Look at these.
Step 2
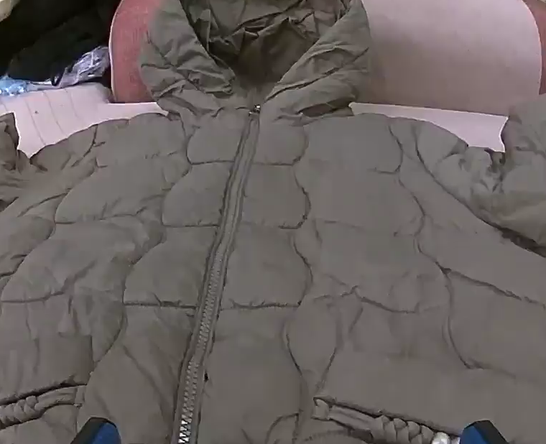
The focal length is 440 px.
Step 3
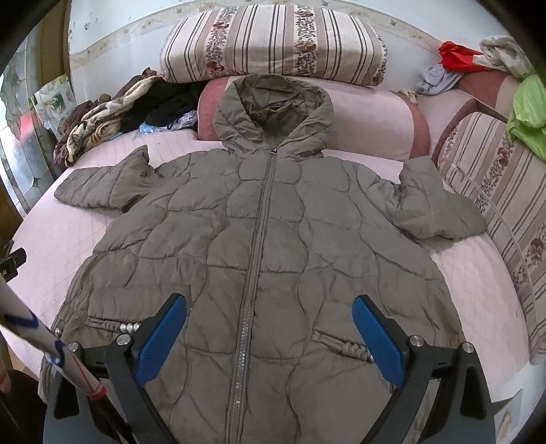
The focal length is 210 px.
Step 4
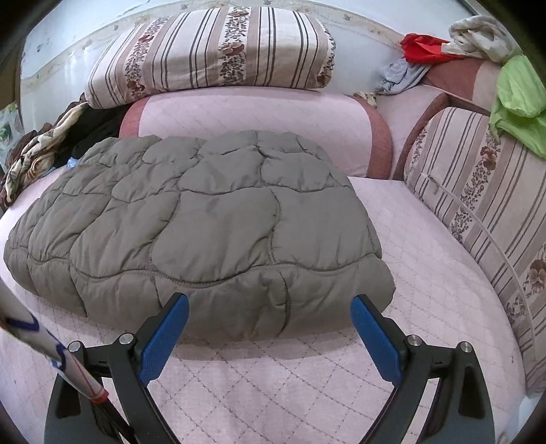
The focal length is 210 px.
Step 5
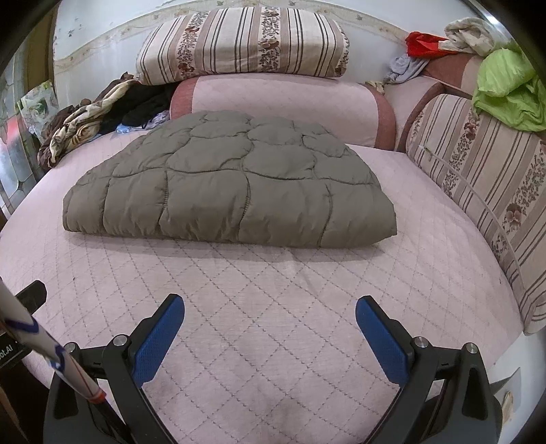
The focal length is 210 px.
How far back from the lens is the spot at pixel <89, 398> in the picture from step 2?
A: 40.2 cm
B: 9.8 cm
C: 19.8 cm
C
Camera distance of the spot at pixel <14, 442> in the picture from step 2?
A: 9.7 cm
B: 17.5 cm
B
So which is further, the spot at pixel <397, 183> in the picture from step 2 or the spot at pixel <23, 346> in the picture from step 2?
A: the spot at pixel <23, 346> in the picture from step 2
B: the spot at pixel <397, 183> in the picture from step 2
B
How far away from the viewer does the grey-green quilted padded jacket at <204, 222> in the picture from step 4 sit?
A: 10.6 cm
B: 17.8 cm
B
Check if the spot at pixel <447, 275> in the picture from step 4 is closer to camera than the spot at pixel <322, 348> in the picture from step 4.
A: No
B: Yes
A
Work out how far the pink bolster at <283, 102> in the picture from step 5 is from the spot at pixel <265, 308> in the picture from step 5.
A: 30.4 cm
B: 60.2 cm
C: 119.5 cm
B
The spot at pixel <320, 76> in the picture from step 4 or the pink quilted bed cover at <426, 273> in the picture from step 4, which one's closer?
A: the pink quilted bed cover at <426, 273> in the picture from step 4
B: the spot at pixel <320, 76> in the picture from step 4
A
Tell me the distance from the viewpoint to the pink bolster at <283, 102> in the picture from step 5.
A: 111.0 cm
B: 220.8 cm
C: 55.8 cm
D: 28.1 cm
C
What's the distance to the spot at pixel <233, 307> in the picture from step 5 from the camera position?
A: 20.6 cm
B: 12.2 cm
A
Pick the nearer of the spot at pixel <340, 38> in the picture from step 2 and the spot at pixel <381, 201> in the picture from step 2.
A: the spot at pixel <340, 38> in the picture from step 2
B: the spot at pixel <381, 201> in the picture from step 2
B
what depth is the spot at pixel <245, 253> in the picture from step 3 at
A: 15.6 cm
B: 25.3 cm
B
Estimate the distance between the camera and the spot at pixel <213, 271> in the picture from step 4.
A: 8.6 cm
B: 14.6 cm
B
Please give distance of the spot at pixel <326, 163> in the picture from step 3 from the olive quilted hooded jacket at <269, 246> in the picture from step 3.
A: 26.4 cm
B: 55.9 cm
A
